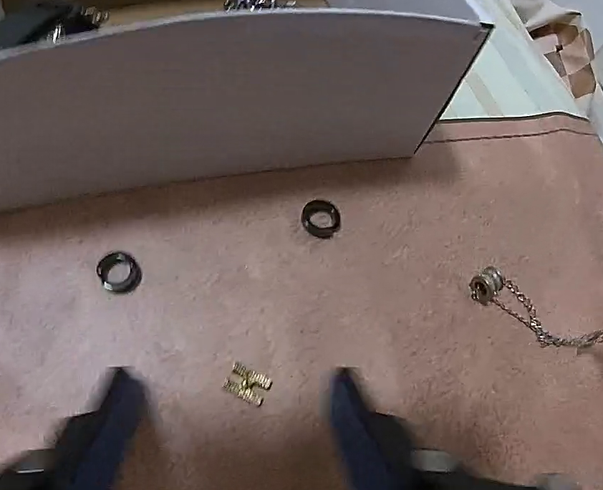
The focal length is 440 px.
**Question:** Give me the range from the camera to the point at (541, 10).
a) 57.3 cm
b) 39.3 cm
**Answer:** a)

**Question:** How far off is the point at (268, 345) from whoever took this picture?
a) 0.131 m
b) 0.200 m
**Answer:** a)

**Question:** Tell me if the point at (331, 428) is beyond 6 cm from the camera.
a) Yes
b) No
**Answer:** a)

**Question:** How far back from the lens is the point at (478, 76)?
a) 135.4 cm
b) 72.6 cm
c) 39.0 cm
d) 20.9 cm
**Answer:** d)

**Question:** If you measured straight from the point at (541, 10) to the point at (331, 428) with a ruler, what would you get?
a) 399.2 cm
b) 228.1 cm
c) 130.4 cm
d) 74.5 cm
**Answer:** d)

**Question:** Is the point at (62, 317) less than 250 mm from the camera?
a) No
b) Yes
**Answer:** b)

